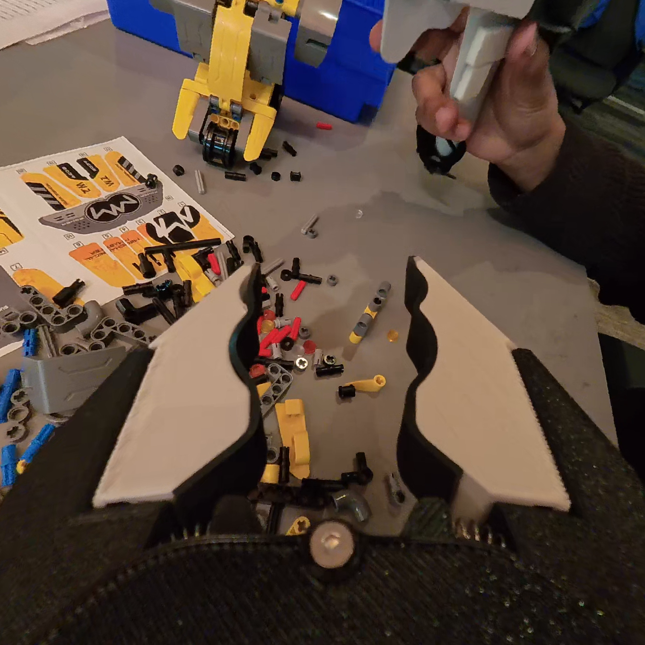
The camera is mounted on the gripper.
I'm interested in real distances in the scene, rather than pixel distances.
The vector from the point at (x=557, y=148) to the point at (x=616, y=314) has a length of 159.7 cm.
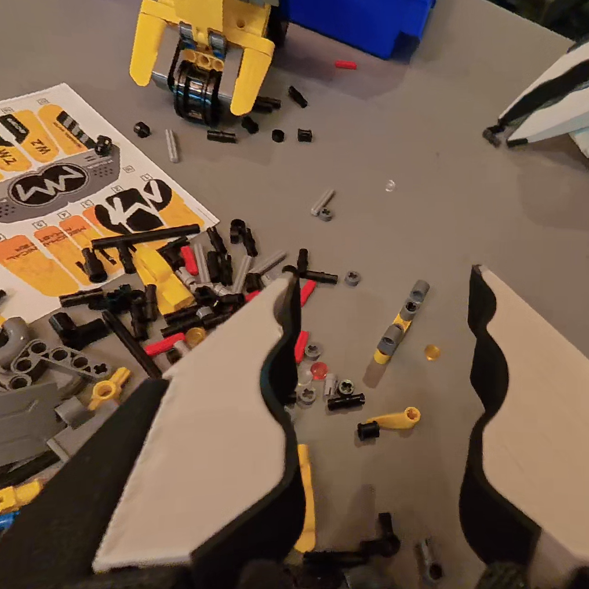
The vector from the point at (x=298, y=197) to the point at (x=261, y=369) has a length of 19.3 cm.
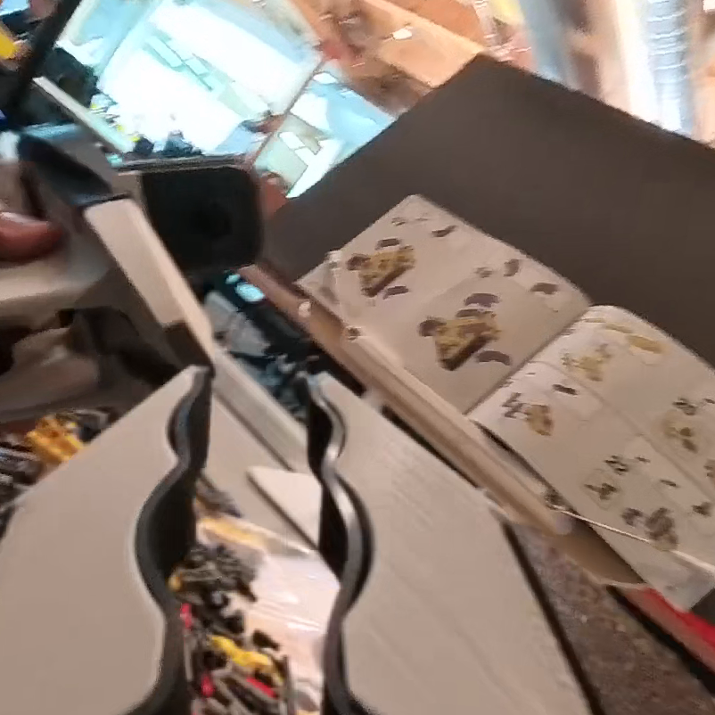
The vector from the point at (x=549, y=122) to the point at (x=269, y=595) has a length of 45.8 cm.
